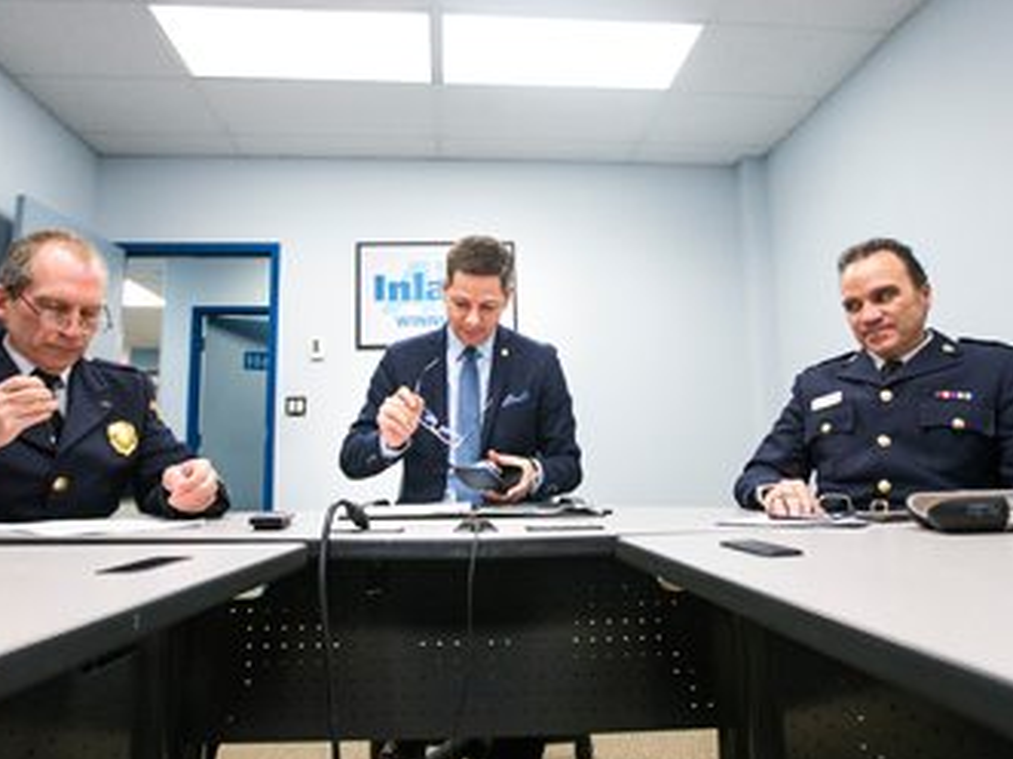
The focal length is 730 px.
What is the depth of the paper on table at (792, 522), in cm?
116.6
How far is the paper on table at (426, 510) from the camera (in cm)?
149.9
